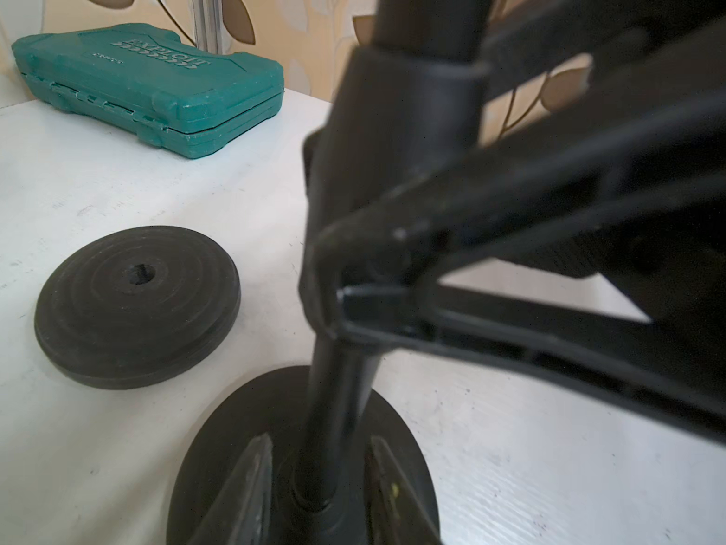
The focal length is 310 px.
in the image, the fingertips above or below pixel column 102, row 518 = above
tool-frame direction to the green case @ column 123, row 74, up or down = up
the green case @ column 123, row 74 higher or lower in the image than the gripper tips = higher
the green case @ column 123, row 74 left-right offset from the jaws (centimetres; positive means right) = -19.1
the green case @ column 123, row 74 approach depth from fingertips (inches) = 11.5
